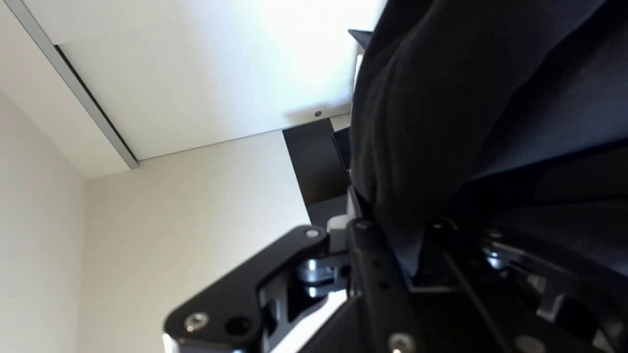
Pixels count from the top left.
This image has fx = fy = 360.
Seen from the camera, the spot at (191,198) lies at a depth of 2103 mm.
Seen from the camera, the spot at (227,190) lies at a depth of 2137 mm.
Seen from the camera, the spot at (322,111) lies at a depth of 2417 mm.
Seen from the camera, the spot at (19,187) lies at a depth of 1652 mm.
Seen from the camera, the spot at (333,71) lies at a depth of 2173 mm.
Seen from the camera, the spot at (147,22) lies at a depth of 1589 mm.
